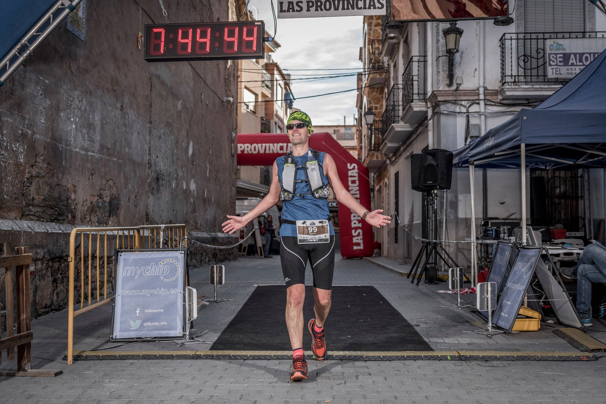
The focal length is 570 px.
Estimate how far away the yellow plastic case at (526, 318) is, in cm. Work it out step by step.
Edge pixels: (512, 327), (540, 327)
True span ~ 29.9 cm
Apparent span = 540 - 512 = 28 px
Depth = focal length * true span / apparent span = 570 * 29.9 / 28 = 608.7 cm
